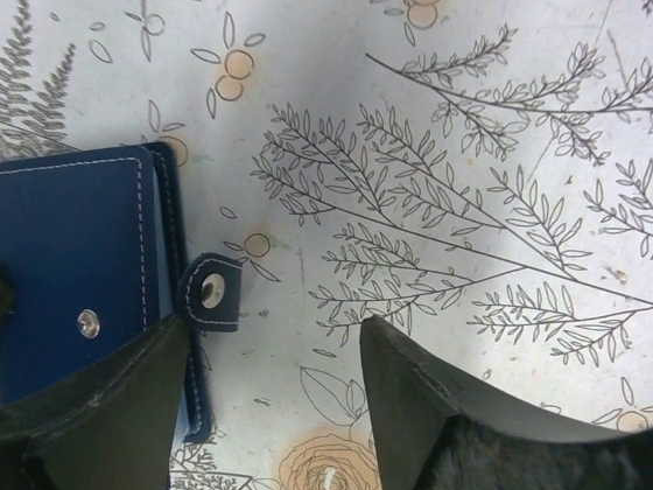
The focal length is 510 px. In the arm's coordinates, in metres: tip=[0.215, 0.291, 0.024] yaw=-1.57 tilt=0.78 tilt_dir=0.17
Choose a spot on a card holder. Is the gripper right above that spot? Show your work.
Card holder: pixel (79, 224)
Going straight down, the gripper lands at: (284, 313)
Error right in the picture ~ -0.058 m
Error up in the picture ~ 0.031 m
Picture right, in the arm's axes = (cos(yaw), sin(yaw)) = (cos(-1.57), sin(-1.57)) = (0.001, -1.000)
Picture up, in the arm's axes = (-sin(yaw), cos(yaw)) = (1.000, 0.001)
Move = error right * picture right + error up * picture up = -0.058 * (0.001, -1.000) + 0.031 * (1.000, 0.001) = (0.031, 0.058) m
Target = tip + move = (0.215, 0.291) + (0.031, 0.058) = (0.246, 0.349) m
Distance to move = sqrt(0.031**2 + 0.058**2) = 0.066 m
Lined up (within 0.02 m)? 0.066 >= 0.02, so no
